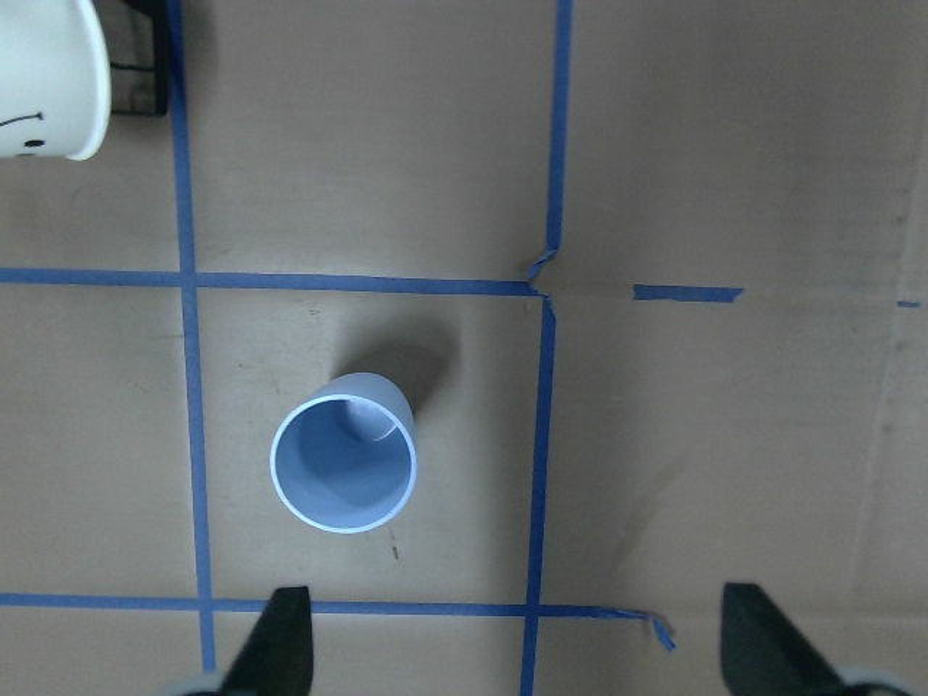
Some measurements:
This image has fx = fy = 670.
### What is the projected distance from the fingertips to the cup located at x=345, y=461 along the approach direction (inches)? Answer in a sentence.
The forward distance from the fingertips along the tool axis to the cup located at x=345, y=461 is 10.8in.

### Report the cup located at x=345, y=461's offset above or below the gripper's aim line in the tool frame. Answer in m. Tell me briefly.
Go 0.044m down.

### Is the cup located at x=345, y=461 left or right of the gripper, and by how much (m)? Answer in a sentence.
Laterally, the cup located at x=345, y=461 lies away from the gripper tips by 0.092m to the left.

